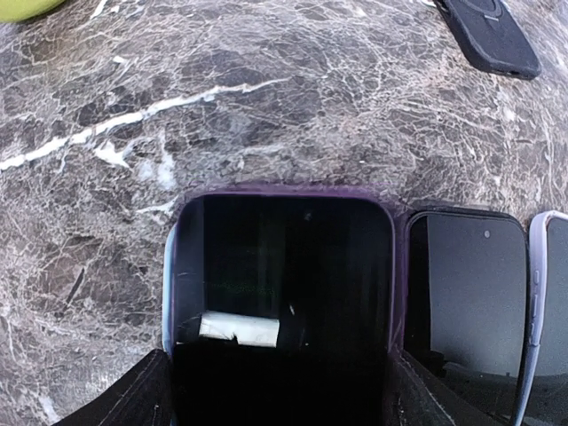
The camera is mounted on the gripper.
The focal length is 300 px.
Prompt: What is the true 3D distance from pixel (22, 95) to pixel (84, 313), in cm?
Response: ~12.9 cm.

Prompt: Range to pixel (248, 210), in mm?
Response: ~112 mm.

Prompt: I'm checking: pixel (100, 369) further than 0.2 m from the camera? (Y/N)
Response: N.

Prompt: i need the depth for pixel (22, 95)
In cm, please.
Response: ~12.3 cm.

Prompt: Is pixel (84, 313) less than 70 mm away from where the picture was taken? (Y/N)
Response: N.

